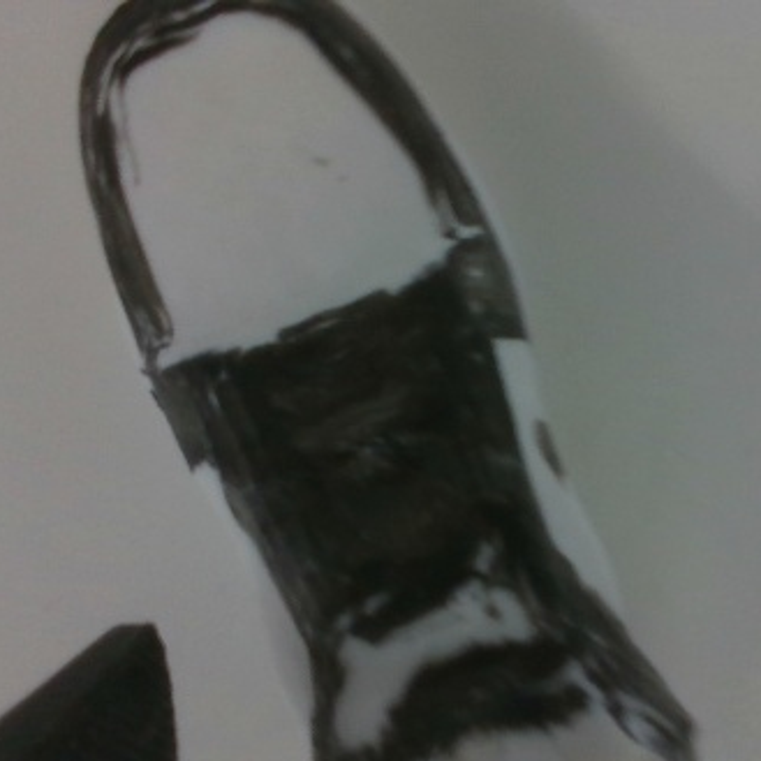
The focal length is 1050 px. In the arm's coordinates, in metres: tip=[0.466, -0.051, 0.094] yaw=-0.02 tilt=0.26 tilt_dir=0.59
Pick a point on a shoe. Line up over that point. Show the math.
Shoe: pixel (489, 644)
Going straight down, the gripper lands at: (502, 689)
Error right in the image ≈ -0.001 m
Error up in the image ≈ 0.006 m
Image right, in the arm's axes = (cos(yaw), sin(yaw)) = (cos(-0.02), sin(-0.02)) = (1.000, -0.020)
Image up, in the arm's axes = (-sin(yaw), cos(yaw)) = (0.020, 1.000)
Move = error right × image right + error up × image up = -0.001 × (1.000, -0.020) + 0.006 × (0.020, 1.000) = (-0.001, 0.006) m
Goal = tip + move = (0.466, -0.051) + (-0.001, 0.006) = (0.465, -0.045) m
Distance to move = √((-0.001)² + 0.006²) = 0.006 m
Already lined up (within 0.02 m)? 0.006 < 0.02, so yes
